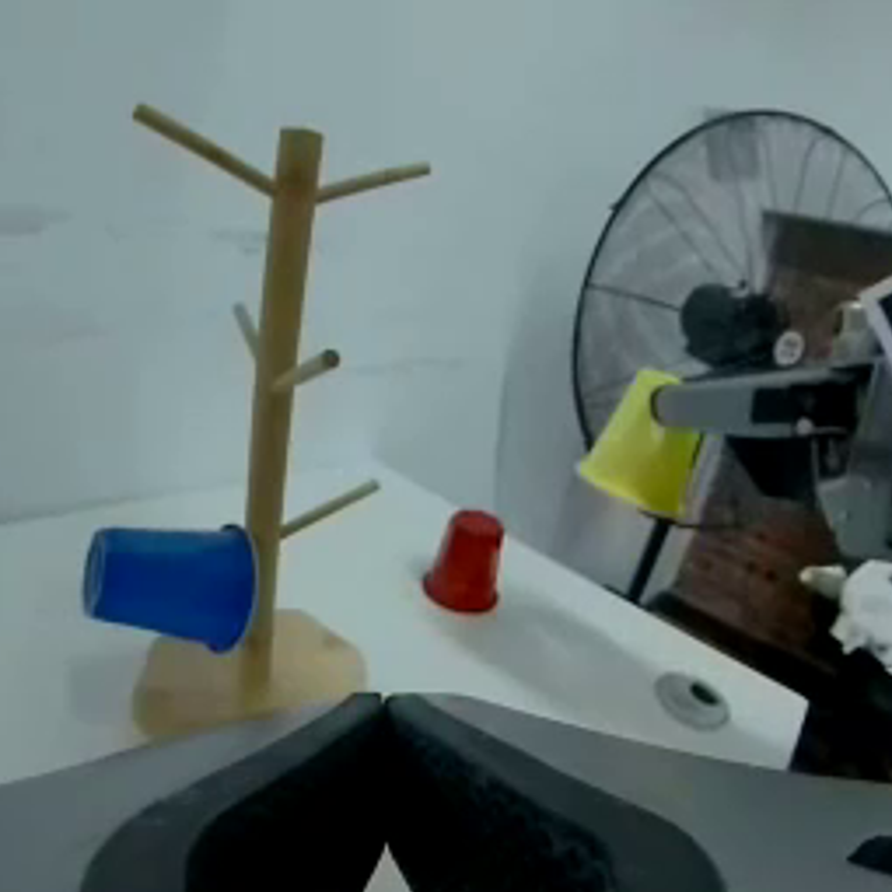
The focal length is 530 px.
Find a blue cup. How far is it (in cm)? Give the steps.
Position in the image: (169, 582)
Edges: (85, 589), (253, 589)
Apparent span = 253 - 85 = 168 px
Actual span: about 8.4 cm
Depth = focal length * actual span / apparent span = 530 * 8.4 / 168 = 26.5 cm
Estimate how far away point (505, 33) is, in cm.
66.5
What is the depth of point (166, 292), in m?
0.508
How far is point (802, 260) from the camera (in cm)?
84.5
